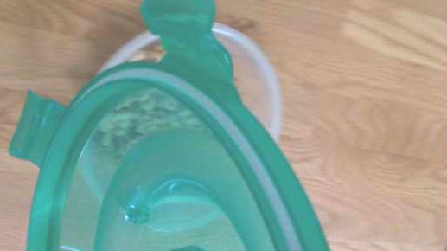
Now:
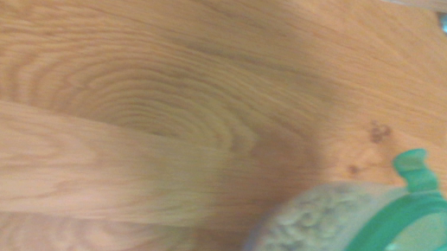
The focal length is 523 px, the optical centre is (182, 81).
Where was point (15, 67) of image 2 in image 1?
out of view
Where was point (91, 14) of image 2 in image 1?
out of view
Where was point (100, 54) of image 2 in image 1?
out of view
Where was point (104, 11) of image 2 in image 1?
out of view
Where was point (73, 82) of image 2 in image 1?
out of view
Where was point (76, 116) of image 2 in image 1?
out of view
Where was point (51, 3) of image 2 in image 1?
out of view
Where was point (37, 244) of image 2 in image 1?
out of view
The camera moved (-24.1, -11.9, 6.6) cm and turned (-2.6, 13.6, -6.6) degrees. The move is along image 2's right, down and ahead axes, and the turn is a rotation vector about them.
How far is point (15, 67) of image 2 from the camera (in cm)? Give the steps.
Match in image 1: out of view, so can't triangulate
Depth by eye ≈ 22.4 cm
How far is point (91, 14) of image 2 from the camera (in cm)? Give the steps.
Match in image 1: out of view, so can't triangulate
Depth by eye ≈ 23.9 cm
